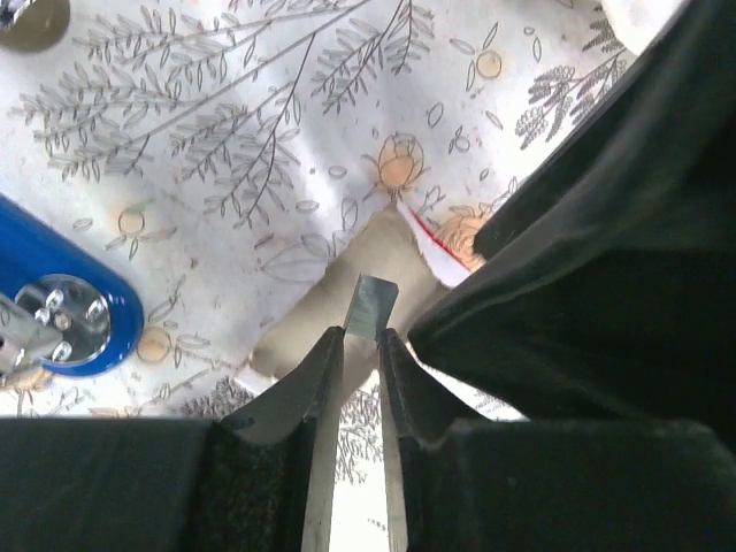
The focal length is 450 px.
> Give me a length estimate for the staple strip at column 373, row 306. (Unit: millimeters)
22 mm.
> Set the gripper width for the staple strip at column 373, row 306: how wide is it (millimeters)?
14 mm.
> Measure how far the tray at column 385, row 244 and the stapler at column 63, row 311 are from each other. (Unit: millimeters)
105 mm.
